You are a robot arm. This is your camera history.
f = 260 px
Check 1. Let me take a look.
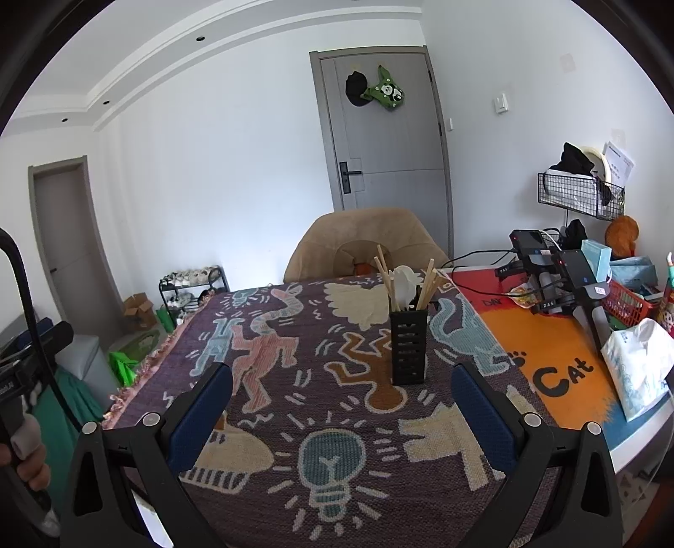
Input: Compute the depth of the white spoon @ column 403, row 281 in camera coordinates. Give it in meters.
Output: 0.343
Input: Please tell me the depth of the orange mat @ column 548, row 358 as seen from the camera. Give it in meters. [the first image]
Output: 0.319
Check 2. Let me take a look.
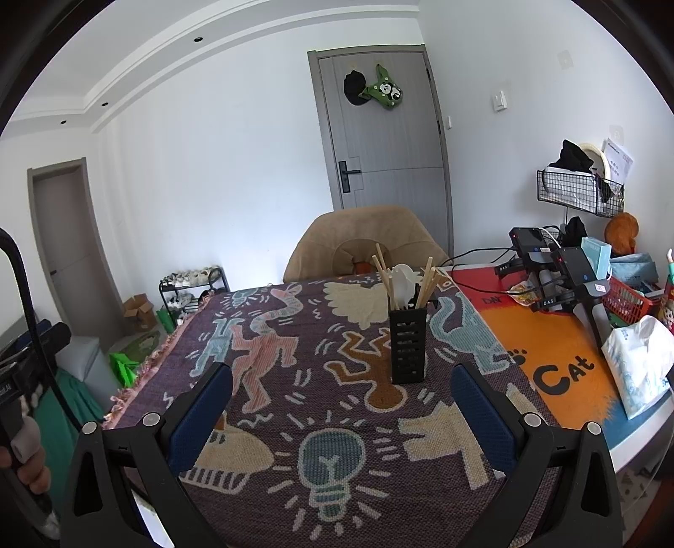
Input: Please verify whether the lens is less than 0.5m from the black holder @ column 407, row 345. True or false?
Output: true
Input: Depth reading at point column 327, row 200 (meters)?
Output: 1.810
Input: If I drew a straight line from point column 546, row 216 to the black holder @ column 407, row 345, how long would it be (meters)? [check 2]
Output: 0.857
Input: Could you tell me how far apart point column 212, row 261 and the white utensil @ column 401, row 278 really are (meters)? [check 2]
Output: 2.095
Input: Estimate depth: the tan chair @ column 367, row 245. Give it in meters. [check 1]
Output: 0.887
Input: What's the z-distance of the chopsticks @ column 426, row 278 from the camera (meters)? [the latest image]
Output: 0.268
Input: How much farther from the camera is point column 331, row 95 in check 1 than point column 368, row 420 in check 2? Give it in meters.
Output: 1.170
